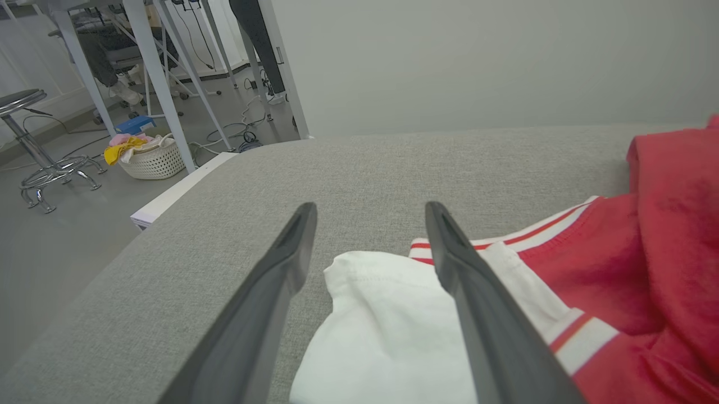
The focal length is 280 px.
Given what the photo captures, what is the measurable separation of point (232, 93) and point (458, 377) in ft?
8.271

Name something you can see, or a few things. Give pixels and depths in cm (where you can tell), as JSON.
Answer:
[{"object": "stool", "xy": [28, 139]}, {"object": "white basket", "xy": [149, 159], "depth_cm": 110.3}, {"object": "white sleeve", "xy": [387, 320], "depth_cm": 14.6}]

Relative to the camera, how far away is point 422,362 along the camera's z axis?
5.15 inches

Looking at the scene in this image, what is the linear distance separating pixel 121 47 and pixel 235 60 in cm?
98.8

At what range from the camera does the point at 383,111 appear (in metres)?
0.623

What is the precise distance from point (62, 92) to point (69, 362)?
10.125ft

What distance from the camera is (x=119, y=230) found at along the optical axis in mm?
942

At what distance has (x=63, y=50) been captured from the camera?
206.4 centimetres

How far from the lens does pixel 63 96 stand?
6.930 ft

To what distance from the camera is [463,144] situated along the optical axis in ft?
1.072

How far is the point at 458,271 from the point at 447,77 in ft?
1.824

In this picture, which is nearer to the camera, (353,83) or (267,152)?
(267,152)

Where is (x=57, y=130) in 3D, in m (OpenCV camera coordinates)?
(-2.378, -0.499, 2.034)

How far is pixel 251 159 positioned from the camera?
40.3cm

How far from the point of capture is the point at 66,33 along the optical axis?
1081mm

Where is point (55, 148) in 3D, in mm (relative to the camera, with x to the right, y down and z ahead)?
(-2153, -317, 1833)

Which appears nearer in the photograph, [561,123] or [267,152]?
[267,152]

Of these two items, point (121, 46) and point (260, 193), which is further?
point (121, 46)
